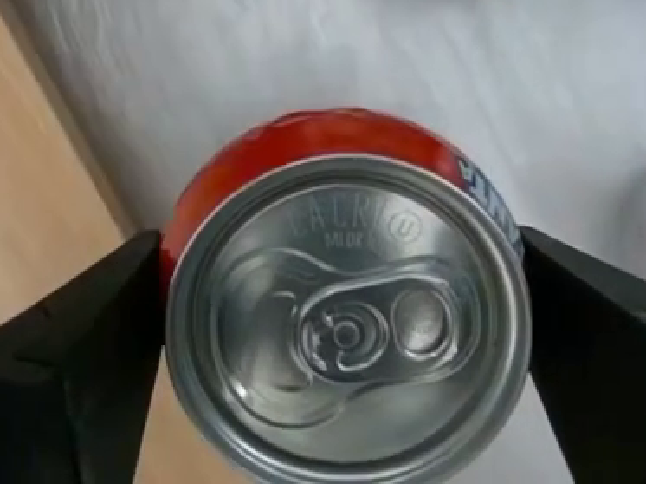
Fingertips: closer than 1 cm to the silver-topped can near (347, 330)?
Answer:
no
